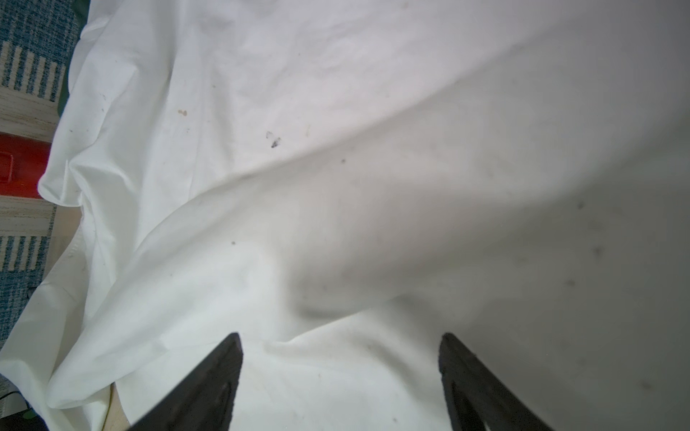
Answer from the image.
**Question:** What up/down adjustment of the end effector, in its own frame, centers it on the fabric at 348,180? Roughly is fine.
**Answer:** 0.04m up.

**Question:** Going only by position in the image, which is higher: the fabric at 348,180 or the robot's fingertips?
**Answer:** The fabric at 348,180.

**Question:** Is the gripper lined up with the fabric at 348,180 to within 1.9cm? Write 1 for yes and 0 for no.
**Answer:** 0

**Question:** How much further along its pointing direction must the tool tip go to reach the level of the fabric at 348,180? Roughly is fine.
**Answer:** 0.07m.

